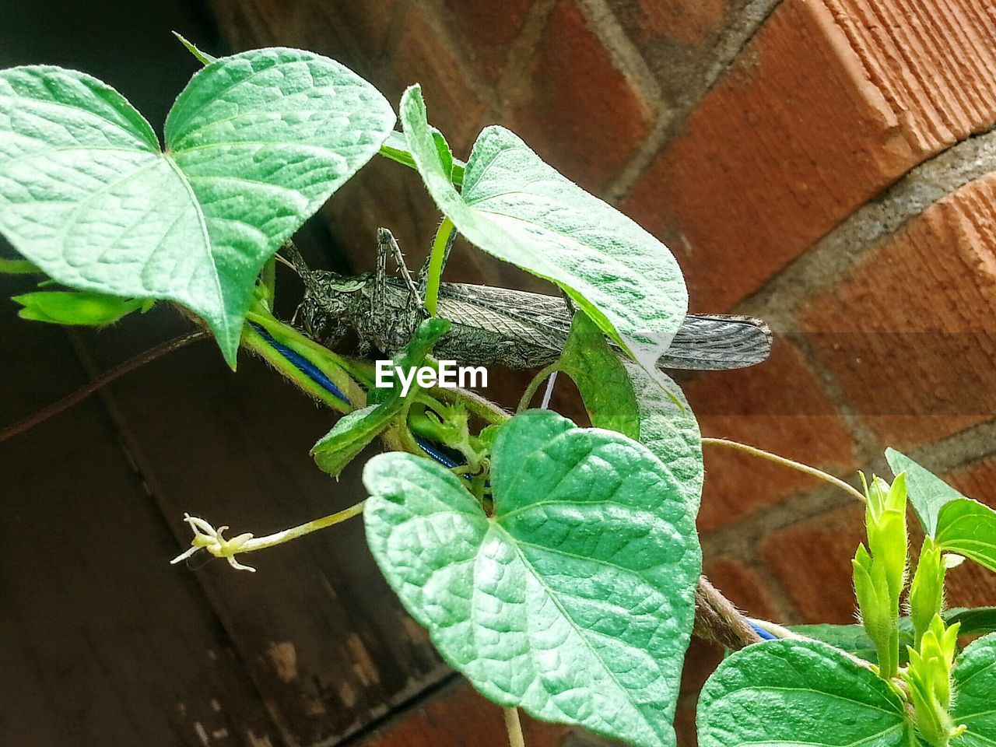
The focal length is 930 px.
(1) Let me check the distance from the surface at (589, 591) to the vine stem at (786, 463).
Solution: 5.0 centimetres
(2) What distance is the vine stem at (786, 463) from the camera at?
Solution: 12.1 centimetres
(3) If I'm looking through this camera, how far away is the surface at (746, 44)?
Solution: 13.9 centimetres
